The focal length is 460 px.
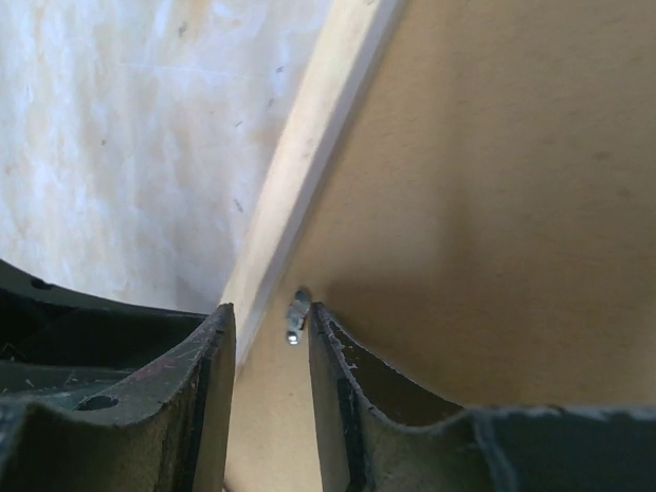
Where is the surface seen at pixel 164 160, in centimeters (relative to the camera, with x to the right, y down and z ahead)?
(-8.1, -4.2, 22.0)

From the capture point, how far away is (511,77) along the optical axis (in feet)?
0.376

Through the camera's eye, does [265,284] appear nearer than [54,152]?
Yes

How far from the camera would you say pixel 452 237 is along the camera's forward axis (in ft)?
0.424

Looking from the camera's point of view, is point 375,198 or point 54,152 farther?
point 54,152

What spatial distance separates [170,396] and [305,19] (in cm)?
12.9

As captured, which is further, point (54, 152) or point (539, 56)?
point (54, 152)

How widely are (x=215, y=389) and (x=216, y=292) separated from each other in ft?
0.377

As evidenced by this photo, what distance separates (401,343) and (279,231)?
5.8cm

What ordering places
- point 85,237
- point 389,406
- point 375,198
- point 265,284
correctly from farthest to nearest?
point 85,237 > point 265,284 > point 375,198 > point 389,406

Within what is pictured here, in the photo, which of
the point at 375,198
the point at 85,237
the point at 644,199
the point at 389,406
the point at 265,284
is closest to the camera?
the point at 389,406

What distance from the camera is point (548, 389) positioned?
0.118 meters

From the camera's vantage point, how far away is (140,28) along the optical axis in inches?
8.62

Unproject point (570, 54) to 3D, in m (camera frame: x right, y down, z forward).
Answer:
(0.053, -0.042, 0.106)

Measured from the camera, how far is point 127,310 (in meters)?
0.185

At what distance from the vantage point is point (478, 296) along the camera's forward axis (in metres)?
0.127

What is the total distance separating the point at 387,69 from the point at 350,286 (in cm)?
6.8

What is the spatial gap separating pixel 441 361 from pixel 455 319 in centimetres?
1.4

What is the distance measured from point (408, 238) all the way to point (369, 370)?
55 mm

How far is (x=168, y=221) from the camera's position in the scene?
22.5 cm

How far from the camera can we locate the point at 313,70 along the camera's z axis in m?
0.143

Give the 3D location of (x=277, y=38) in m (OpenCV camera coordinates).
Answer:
(-0.018, -0.074, 0.162)

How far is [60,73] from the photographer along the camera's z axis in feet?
0.947
